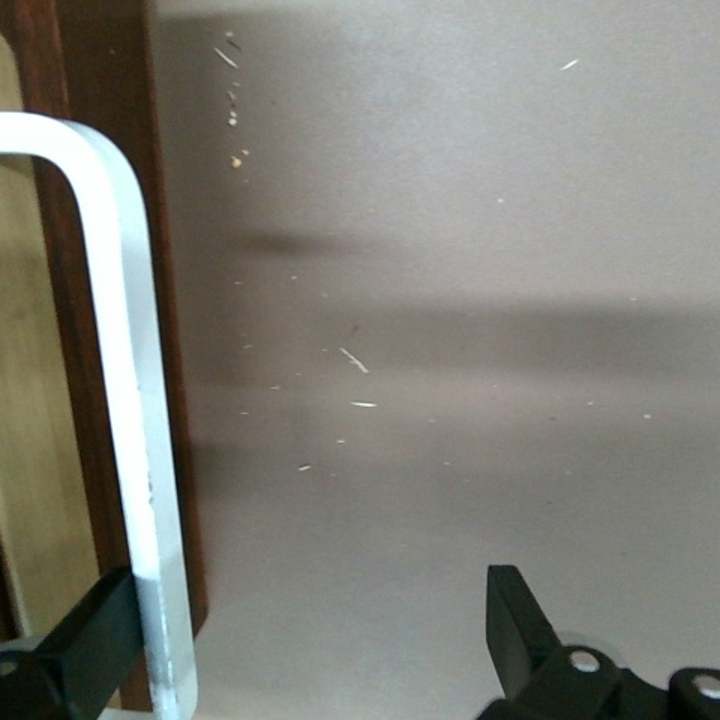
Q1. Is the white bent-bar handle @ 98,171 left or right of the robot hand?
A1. Left

